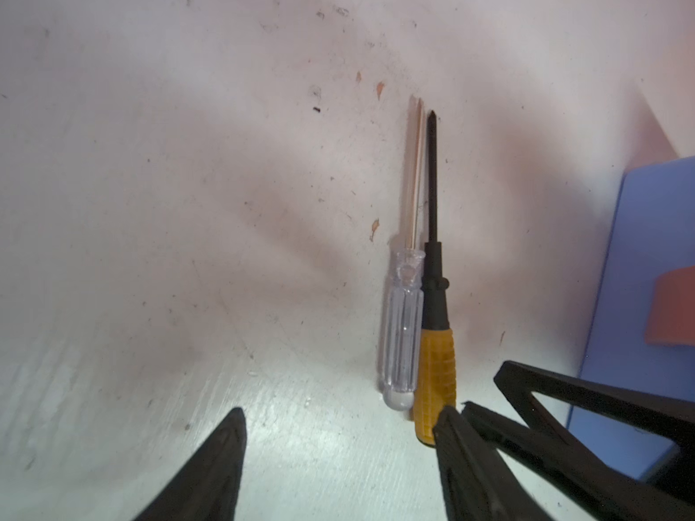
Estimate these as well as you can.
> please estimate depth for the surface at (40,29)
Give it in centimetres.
8.7
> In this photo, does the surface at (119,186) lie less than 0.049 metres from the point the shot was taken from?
No
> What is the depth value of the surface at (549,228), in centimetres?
22.3
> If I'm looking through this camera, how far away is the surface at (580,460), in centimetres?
9.7
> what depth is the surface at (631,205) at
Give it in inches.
10.3
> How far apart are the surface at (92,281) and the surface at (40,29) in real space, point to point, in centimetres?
7.3
